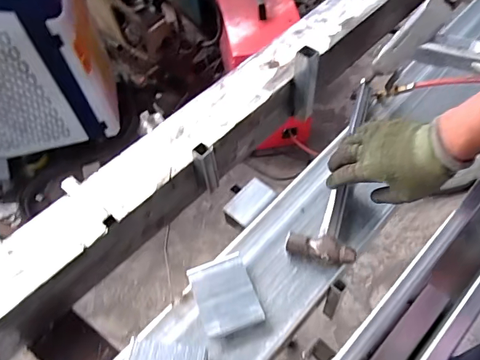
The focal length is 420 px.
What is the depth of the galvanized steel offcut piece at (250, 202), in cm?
66.6
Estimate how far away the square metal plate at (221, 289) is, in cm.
56.2
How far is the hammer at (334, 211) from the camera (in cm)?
65.9
